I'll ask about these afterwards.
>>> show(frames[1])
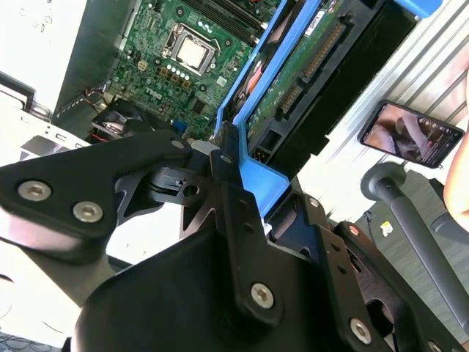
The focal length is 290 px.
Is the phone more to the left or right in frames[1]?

Right

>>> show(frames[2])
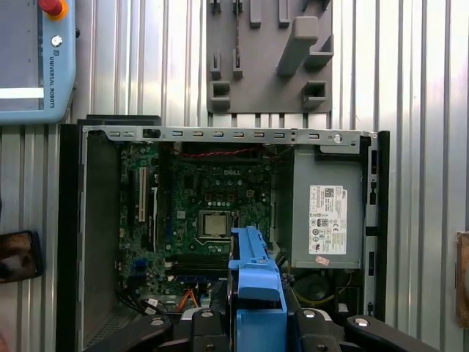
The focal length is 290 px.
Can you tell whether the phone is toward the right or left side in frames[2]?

Left

